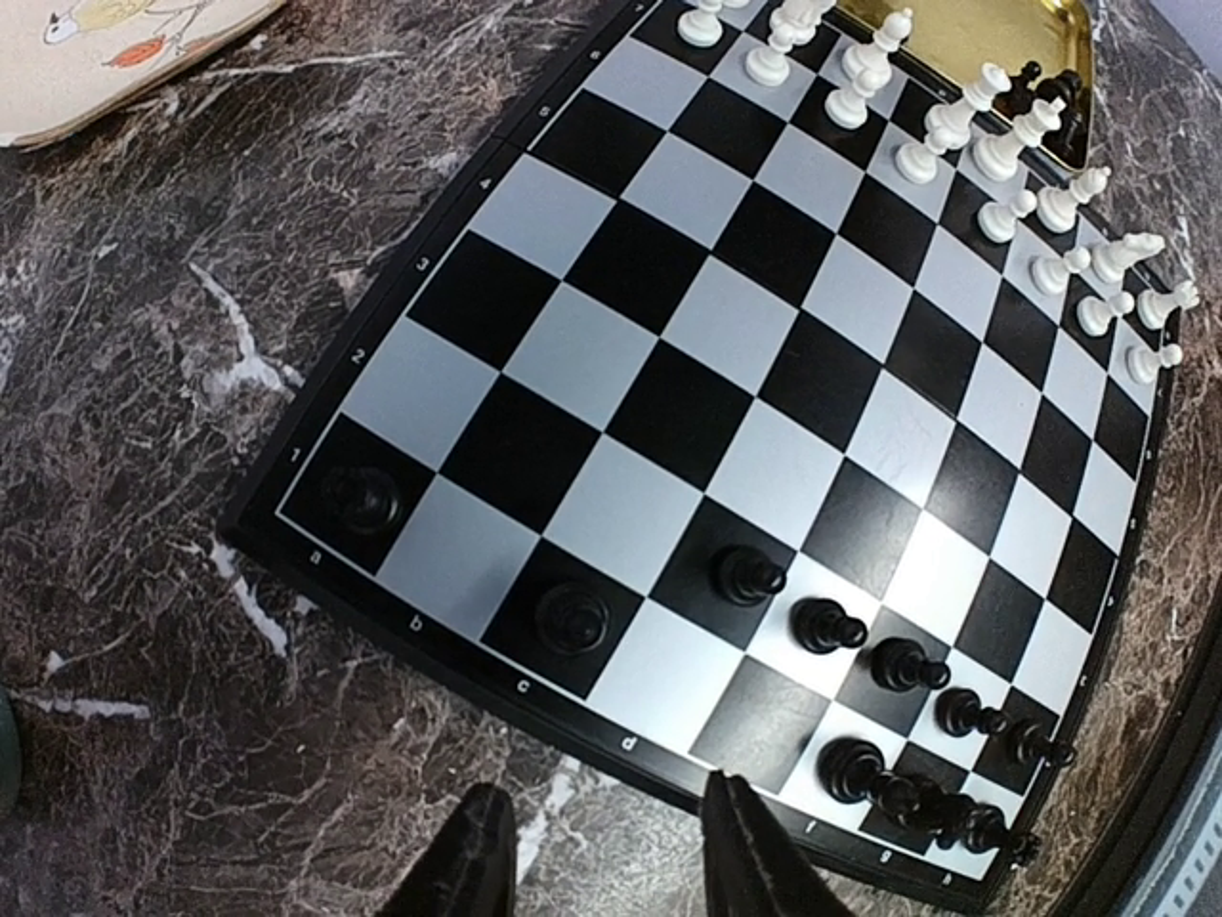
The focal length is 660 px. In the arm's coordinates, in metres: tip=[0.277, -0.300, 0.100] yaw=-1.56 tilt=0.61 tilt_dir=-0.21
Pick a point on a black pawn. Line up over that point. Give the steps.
Black pawn: pixel (821, 625)
Where the gripper would land: (569, 717)
Error right in the image ~ 0.065 m
Error up in the image ~ 0.021 m
Image right, in the arm's axes = (cos(yaw), sin(yaw)) = (cos(-1.56), sin(-1.56)) = (0.011, -1.000)
Image up, in the arm's axes = (-sin(yaw), cos(yaw)) = (1.000, 0.011)
Move = error right * image right + error up * image up = 0.065 * (0.011, -1.000) + 0.021 * (1.000, 0.011) = (0.022, -0.065) m
Goal = tip + move = (0.277, -0.300) + (0.022, -0.065) = (0.299, -0.365) m
Distance to move = sqrt(0.022**2 + (-0.065)**2) = 0.069 m
Lined up to begin with (within 0.02 m)? 0.069 >= 0.02, so no
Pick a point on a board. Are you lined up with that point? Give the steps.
Board: pixel (680, 329)
Where the gripper would land: (569, 717)
Error right in the image ~ 0.032 m
Error up in the image ~ 0.105 m
Image right, in the arm's axes = (cos(yaw), sin(yaw)) = (cos(-1.56), sin(-1.56)) = (0.011, -1.000)
Image up, in the arm's axes = (-sin(yaw), cos(yaw)) = (1.000, 0.011)
Move = error right * image right + error up * image up = 0.032 * (0.011, -1.000) + 0.105 * (1.000, 0.011) = (0.105, -0.031) m
Goal = tip + move = (0.277, -0.300) + (0.105, -0.031) = (0.382, -0.331) m
Distance to move = sqrt(0.105**2 + (-0.031)**2) = 0.109 m
Lined up (within 0.02 m)? 0.109 >= 0.02, so no
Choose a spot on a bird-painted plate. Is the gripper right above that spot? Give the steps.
Bird-painted plate: pixel (117, 33)
Where the gripper would land: (569, 717)
Error right in the image ~ -0.188 m
Error up in the image ~ 0.247 m
Image right, in the arm's axes = (cos(yaw), sin(yaw)) = (cos(-1.56), sin(-1.56)) = (0.011, -1.000)
Image up, in the arm's axes = (-sin(yaw), cos(yaw)) = (1.000, 0.011)
Move = error right * image right + error up * image up = -0.188 * (0.011, -1.000) + 0.247 * (1.000, 0.011) = (0.245, 0.191) m
Goal = tip + move = (0.277, -0.300) + (0.245, 0.191) = (0.522, -0.109) m
Distance to move = sqrt(0.245**2 + 0.191**2) = 0.311 m
Lined up (within 0.02 m)? 0.311 >= 0.02, so no
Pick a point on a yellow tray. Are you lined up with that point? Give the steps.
Yellow tray: pixel (957, 33)
Where the gripper would land: (569, 717)
Error right in the image ~ 0.192 m
Error up in the image ~ 0.281 m
Image right, in the arm's axes = (cos(yaw), sin(yaw)) = (cos(-1.56), sin(-1.56)) = (0.011, -1.000)
Image up, in the arm's axes = (-sin(yaw), cos(yaw)) = (1.000, 0.011)
Move = error right * image right + error up * image up = 0.192 * (0.011, -1.000) + 0.281 * (1.000, 0.011) = (0.283, -0.189) m
Goal = tip + move = (0.277, -0.300) + (0.283, -0.189) = (0.560, -0.489) m
Distance to move = sqrt(0.283**2 + (-0.189)**2) = 0.340 m
Lined up (within 0.02 m)? 0.340 >= 0.02, so no
